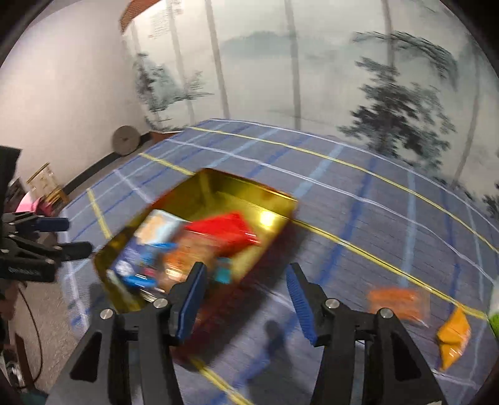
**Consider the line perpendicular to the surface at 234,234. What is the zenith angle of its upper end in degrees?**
20°

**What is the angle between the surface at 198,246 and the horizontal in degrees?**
16°

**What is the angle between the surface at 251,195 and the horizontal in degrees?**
90°

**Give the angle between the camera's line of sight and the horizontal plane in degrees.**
40°

